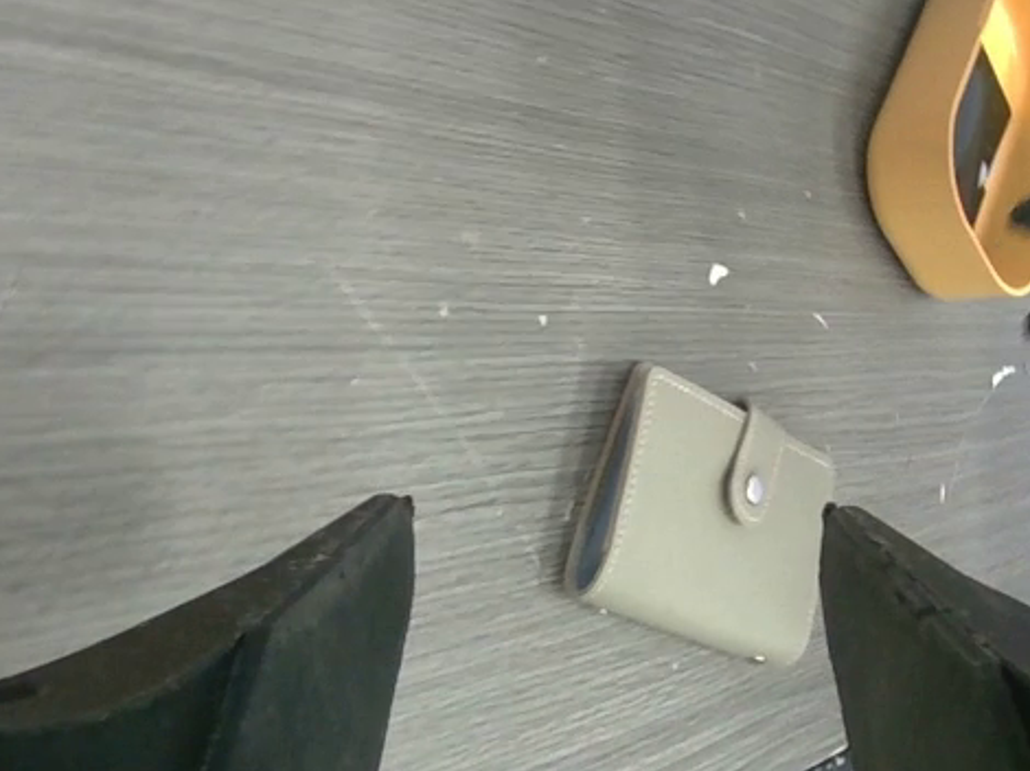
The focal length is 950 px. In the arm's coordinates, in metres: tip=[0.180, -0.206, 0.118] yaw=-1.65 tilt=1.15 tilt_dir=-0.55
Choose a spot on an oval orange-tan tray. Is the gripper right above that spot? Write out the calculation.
Oval orange-tan tray: at (982, 117)
Going straight down, the gripper lands at: (294, 508)
Error right in the picture ≈ 0.342 m
Error up in the picture ≈ 0.189 m
Picture right, in the arm's axes = (cos(yaw), sin(yaw)) = (cos(-1.65), sin(-1.65)) = (-0.079, -0.997)
Picture up, in the arm's axes = (-sin(yaw), cos(yaw)) = (0.997, -0.079)
Move = error right * picture right + error up * picture up = 0.342 * (-0.079, -0.997) + 0.189 * (0.997, -0.079) = (0.161, -0.356) m
Goal = tip + move = (0.180, -0.206) + (0.161, -0.356) = (0.341, -0.562) m
Length of the move = sqrt(0.161^2 + (-0.356)^2) = 0.391 m
Lined up (within 0.02 m)? 0.391 >= 0.02, so no
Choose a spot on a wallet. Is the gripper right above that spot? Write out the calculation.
Wallet: at (691, 561)
Going straight down, the gripper lands at: (294, 508)
Error right in the picture ≈ 0.119 m
Error up in the picture ≈ -0.018 m
Picture right, in the arm's axes = (cos(yaw), sin(yaw)) = (cos(-1.65), sin(-1.65)) = (-0.079, -0.997)
Picture up, in the arm's axes = (-sin(yaw), cos(yaw)) = (0.997, -0.079)
Move = error right * picture right + error up * picture up = 0.119 * (-0.079, -0.997) + (-0.018) * (0.997, -0.079) = (-0.027, -0.117) m
Goal = tip + move = (0.180, -0.206) + (-0.027, -0.117) = (0.153, -0.323) m
Length of the move = sqrt((-0.027)^2 + (-0.117)^2) = 0.120 m
Lined up (within 0.02 m)? 0.120 >= 0.02, so no
